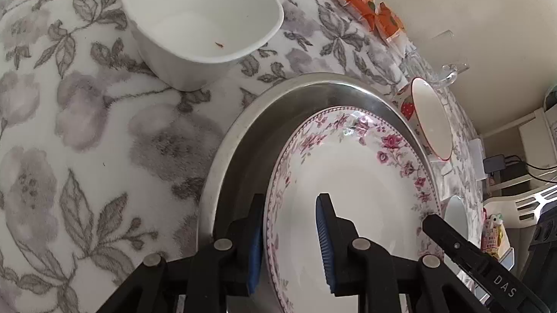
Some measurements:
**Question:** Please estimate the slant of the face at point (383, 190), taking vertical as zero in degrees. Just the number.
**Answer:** 75

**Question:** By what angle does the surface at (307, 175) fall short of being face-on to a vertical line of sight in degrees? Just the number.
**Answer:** 15

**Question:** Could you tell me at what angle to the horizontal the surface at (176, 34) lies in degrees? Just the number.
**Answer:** 1

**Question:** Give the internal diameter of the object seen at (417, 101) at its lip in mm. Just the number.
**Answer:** 108

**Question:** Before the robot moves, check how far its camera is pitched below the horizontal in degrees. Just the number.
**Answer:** 59

